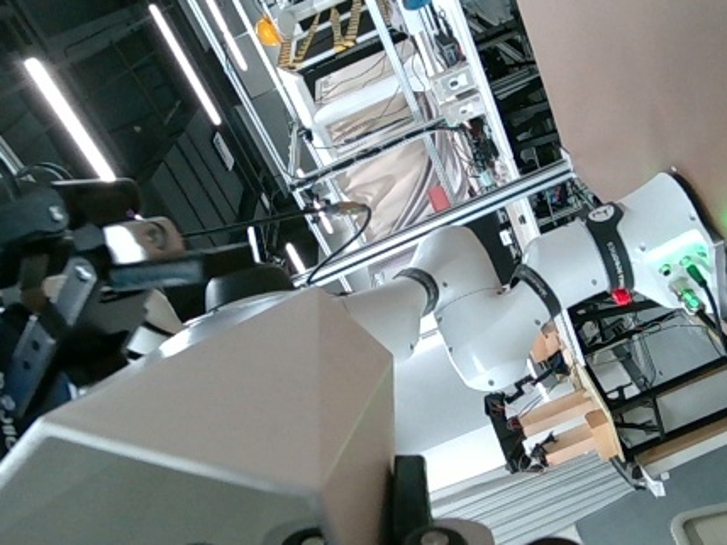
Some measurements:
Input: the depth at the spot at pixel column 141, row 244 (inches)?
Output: 11.1
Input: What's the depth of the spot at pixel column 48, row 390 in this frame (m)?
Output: 0.297
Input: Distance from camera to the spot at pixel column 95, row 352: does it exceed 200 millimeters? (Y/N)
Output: Y
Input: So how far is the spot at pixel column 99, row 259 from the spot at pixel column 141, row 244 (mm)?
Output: 18
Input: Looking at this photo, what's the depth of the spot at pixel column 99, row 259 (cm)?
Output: 28.2
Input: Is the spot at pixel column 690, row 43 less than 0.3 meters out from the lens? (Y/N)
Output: N
